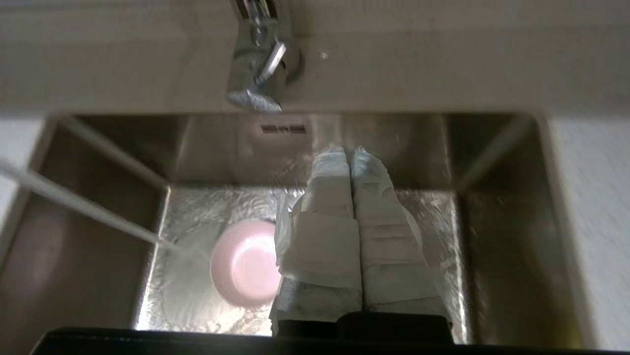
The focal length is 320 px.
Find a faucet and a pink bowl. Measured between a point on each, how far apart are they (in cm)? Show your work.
Faucet: at (260, 58), depth ≈ 26.2 cm
Pink bowl: at (240, 269), depth ≈ 47.0 cm
Offset in the image plane ≈ 24.2 cm
Depth offset = 47.0 - 26.2 = 20.8 cm
Total distance = sqrt(offset in the image plane^2 + depth offset^2) = sqrt(24.2^2 + 20.8^2) = 31.9 cm
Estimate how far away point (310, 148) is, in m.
0.399
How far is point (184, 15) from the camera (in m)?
0.347
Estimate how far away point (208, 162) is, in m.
0.454
